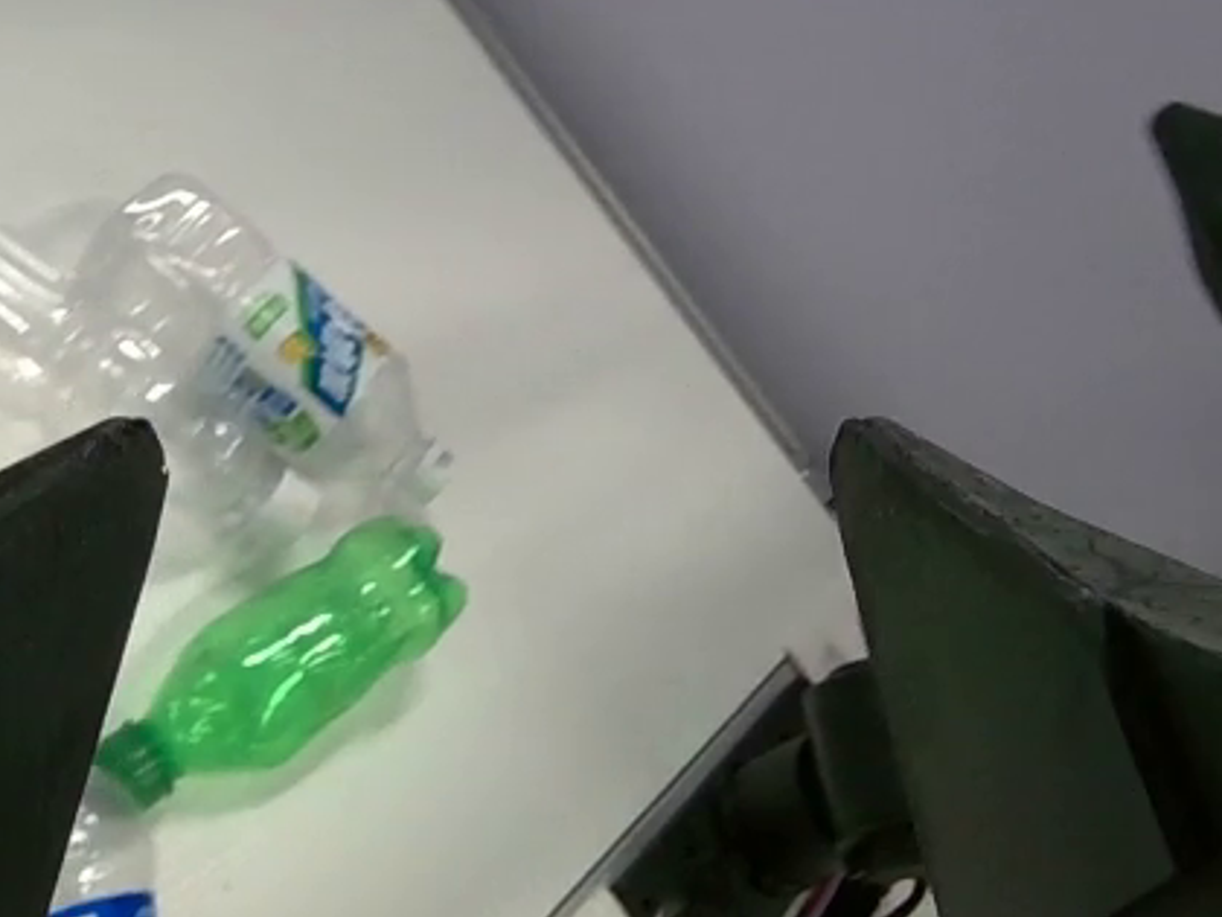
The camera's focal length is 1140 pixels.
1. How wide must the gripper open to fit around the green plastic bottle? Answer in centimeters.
The green plastic bottle: about 5.8 centimeters.
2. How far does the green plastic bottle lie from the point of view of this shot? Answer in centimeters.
The depth is 44.8 centimeters.
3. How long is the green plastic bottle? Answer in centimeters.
Somewhere around 15.1 centimeters.
